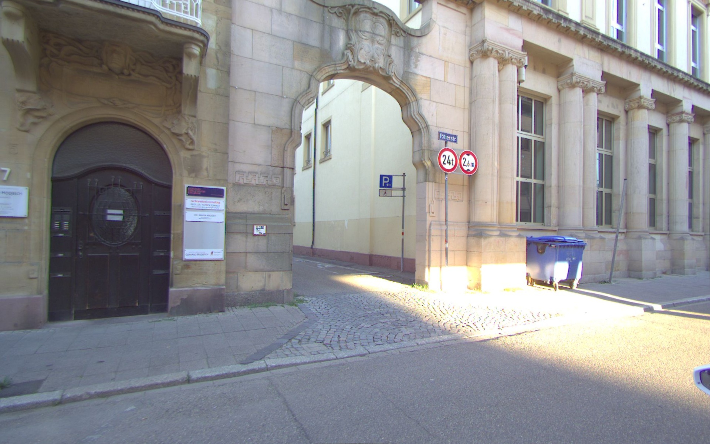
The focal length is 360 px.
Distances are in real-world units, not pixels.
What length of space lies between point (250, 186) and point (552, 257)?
7.59 metres

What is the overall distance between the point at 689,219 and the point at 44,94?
21.5 meters

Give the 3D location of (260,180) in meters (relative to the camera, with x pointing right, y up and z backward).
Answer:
(-1.87, 0.83, -7.01)

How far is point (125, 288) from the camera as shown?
231 inches

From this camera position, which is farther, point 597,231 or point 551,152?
point 597,231

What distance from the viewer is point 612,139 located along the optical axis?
1287cm

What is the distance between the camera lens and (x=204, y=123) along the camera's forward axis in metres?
6.12

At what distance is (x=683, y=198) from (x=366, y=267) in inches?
561

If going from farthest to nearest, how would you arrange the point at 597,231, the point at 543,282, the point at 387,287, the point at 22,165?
the point at 597,231 > the point at 543,282 > the point at 387,287 > the point at 22,165

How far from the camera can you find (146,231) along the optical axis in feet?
19.7

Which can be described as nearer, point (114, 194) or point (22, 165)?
point (22, 165)

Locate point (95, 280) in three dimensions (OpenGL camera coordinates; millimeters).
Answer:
(-4080, -834, -5659)

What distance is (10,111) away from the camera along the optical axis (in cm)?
497

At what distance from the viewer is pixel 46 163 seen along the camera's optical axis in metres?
5.36

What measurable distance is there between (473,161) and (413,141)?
5.13 feet

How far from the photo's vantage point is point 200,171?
611 cm

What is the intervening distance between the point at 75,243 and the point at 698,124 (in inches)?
863

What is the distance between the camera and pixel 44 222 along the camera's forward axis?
212 inches

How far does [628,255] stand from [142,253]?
14.4 m

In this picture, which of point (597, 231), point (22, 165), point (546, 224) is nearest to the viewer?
point (22, 165)

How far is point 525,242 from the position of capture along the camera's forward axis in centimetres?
997

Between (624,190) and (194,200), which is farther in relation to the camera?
(624,190)

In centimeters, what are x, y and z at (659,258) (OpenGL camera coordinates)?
(1142, -123, -1377)
